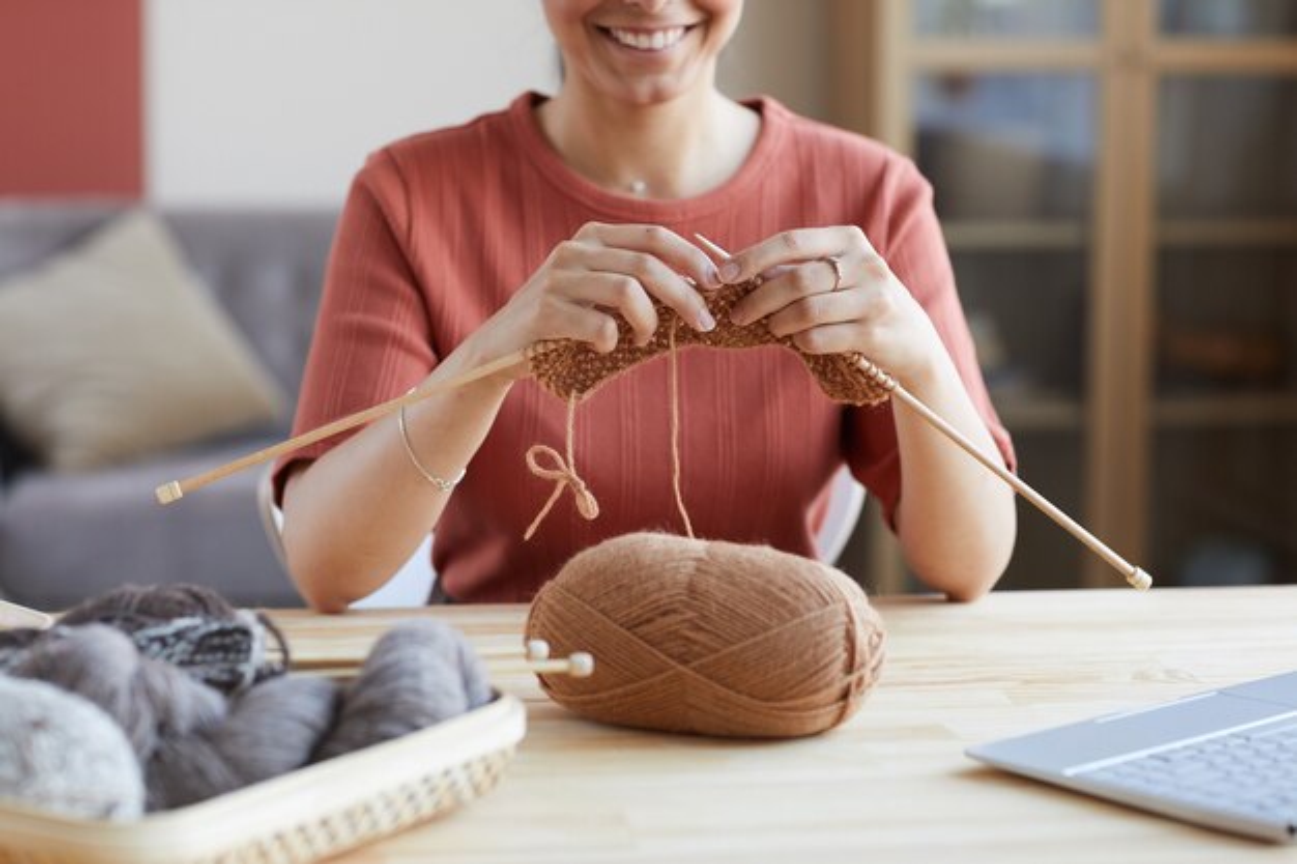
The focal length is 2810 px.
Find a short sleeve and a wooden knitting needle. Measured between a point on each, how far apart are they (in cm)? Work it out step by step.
Short sleeve: pixel (947, 315), depth ≈ 169.3 cm
Wooden knitting needle: pixel (989, 463), depth ≈ 134.6 cm
Difference in the image plane ≈ 8.7 cm
Depth difference = 169.3 − 134.6 = 34.7 cm
Total distance = √(difference in the image plane² + depth difference²) = √(8.7² + 34.7²) = 35.8 cm
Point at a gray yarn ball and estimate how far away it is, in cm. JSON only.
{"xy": [125, 684], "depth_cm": 105.6}
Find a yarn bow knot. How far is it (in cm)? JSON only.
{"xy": [560, 483], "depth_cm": 138.1}
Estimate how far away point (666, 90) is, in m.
1.70
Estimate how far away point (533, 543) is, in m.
1.69
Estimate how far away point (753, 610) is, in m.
1.22
